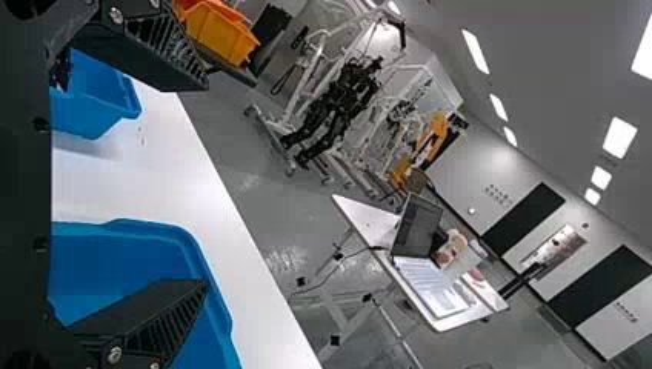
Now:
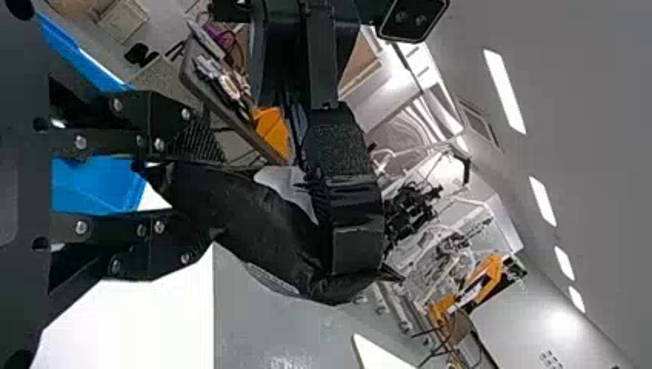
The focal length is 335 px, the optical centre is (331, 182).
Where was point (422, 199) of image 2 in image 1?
[365, 73]
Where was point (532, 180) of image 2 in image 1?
[465, 33]
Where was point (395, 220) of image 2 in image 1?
[344, 100]
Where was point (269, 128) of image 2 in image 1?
[200, 25]
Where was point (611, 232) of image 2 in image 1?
[534, 68]
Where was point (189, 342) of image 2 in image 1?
[217, 203]
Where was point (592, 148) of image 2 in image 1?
out of view
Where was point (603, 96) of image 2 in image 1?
out of view
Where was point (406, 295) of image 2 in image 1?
[368, 169]
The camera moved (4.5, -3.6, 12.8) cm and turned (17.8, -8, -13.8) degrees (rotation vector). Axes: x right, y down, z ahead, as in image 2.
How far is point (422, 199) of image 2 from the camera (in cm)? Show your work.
Match in image 1: (365, 73)
Lens distortion: small
With the camera's turn undone = (365, 73) rotated by (-17.8, 8, 13.8) degrees = (423, 195)
Shift in y = 195 − 199 = -4 px, too small to triangulate
Depth by eye ≈ 313.8 cm
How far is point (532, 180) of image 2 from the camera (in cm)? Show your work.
Match in image 1: (465, 33)
Lens distortion: small
With the camera's turn undone = (465, 33) rotated by (-17.8, 8, 13.8) degrees = (531, 179)
Shift in x = 531 − 532 = -1 px, too small to triangulate
Depth by eye ≈ 494.2 cm
